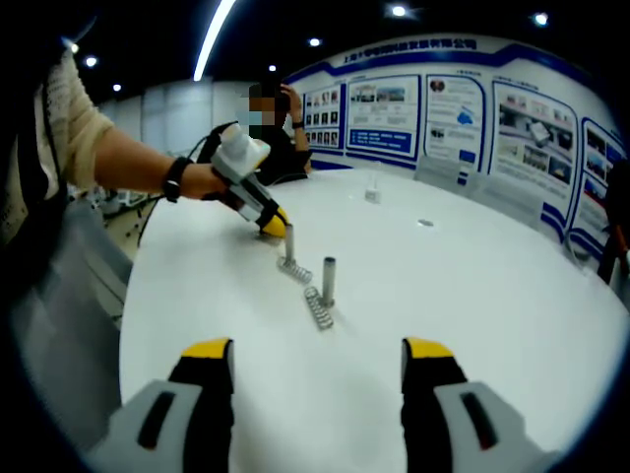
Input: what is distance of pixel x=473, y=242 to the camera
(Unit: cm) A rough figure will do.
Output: 37 cm.
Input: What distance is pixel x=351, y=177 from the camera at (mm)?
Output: 899 mm.
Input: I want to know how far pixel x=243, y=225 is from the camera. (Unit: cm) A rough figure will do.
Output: 40 cm.
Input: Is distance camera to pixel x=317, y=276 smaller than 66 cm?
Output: Yes.
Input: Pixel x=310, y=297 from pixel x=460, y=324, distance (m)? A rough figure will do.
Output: 0.18 m.
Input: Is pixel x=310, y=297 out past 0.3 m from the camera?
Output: No.
